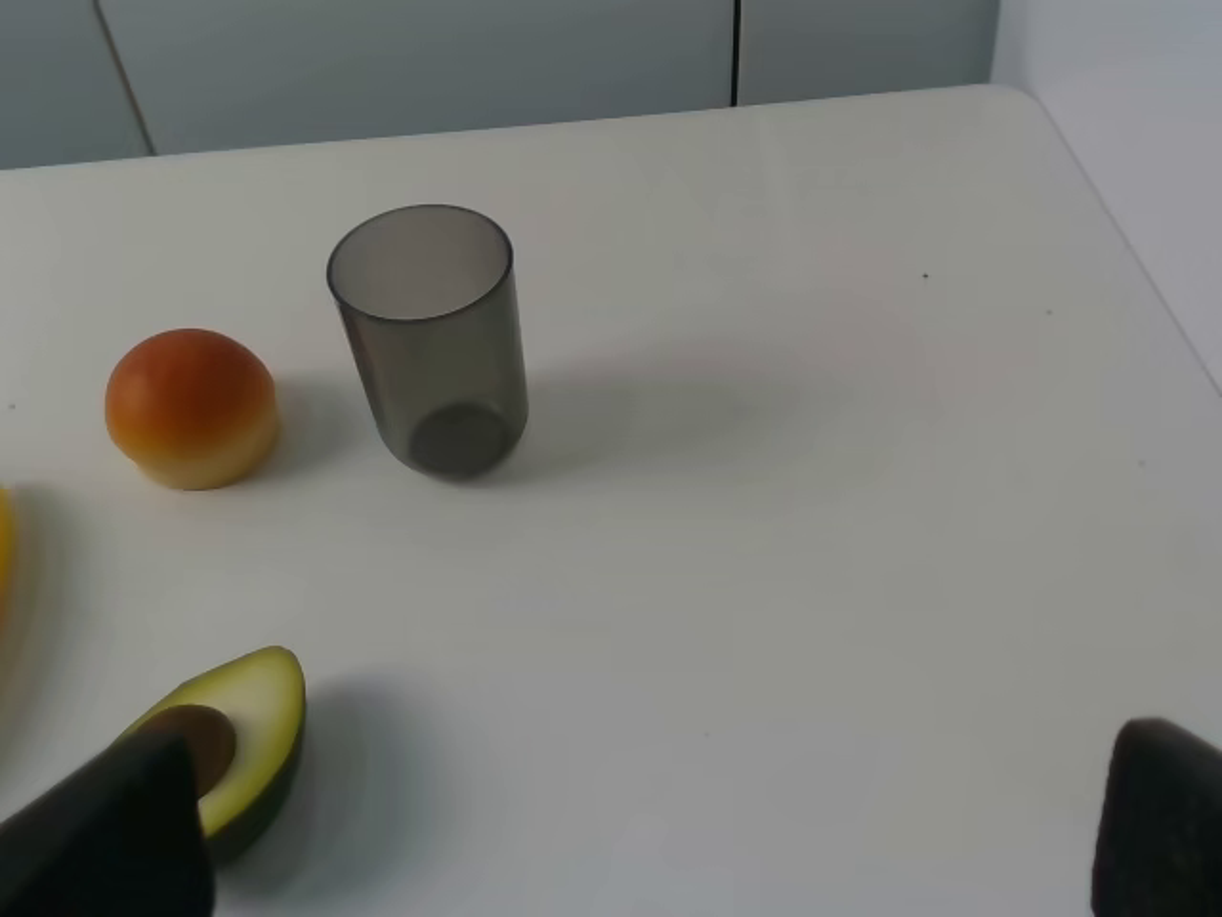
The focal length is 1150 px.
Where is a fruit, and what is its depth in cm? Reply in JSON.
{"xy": [193, 407], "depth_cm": 45.5}
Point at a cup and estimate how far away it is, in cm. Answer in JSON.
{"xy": [428, 341], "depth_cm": 40.6}
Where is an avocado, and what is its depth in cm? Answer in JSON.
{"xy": [241, 736], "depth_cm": 37.1}
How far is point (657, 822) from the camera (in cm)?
38.1
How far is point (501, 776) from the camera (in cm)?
39.4
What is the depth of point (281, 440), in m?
0.500
